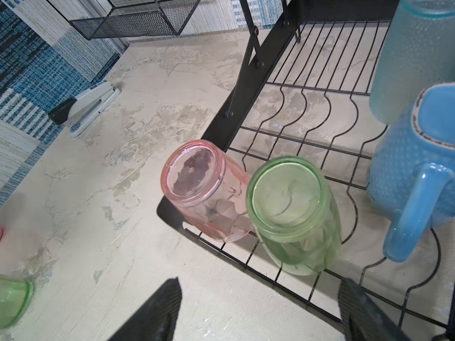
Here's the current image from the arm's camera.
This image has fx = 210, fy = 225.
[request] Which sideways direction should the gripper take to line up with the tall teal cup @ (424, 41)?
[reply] Right
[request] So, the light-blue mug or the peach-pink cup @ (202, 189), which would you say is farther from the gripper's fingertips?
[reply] The light-blue mug
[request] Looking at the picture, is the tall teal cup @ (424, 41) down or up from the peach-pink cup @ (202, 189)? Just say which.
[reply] Up
